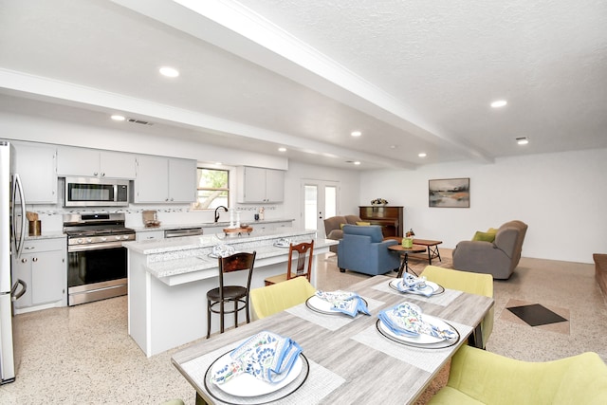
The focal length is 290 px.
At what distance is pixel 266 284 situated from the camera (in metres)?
3.15

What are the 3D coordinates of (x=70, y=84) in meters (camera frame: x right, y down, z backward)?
(-2.13, -1.08, -2.68)

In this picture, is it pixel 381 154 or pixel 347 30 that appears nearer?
pixel 347 30

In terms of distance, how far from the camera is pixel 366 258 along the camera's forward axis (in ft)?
16.6

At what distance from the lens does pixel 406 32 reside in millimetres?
1899

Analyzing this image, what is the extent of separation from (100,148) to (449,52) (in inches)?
179

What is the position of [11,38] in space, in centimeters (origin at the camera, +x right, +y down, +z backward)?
(-193, -109, -194)

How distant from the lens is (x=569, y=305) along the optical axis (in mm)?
3727

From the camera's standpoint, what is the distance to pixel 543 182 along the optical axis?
21.7 ft

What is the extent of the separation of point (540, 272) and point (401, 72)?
520cm

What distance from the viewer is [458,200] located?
25.6ft

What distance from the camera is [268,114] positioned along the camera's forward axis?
3635 millimetres

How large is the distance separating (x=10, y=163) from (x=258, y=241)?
220 centimetres

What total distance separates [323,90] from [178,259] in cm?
199

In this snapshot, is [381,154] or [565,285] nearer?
[565,285]

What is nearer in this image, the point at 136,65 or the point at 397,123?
the point at 136,65

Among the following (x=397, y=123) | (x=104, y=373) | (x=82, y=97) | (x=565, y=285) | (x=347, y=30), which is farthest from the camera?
(x=565, y=285)

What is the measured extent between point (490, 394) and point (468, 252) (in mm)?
4243

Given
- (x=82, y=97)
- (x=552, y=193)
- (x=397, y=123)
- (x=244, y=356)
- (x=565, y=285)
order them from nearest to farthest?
(x=244, y=356) → (x=82, y=97) → (x=397, y=123) → (x=565, y=285) → (x=552, y=193)

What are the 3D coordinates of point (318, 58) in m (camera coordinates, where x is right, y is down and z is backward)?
(0.11, -1.07, -2.18)

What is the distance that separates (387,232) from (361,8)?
7.67 meters

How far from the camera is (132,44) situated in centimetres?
204

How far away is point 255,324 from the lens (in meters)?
1.41
